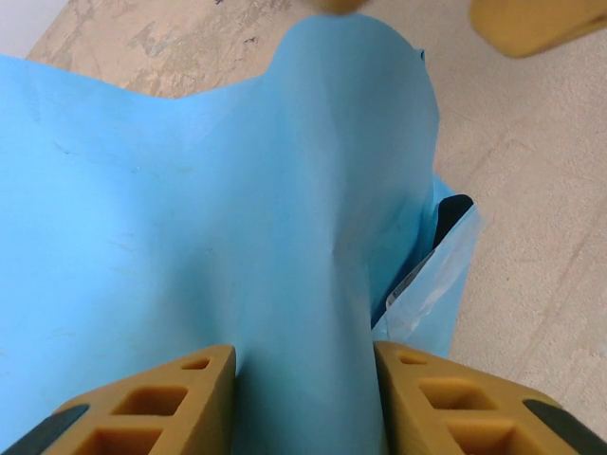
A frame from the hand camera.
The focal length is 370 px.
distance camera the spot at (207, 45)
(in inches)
11.1 in.
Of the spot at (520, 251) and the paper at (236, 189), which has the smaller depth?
The paper at (236, 189).
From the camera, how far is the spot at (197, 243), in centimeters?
10.7 cm.
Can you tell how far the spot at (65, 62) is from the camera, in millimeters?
375 mm.
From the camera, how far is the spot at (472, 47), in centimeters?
18.5 cm.
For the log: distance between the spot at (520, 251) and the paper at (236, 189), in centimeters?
11.1 cm.
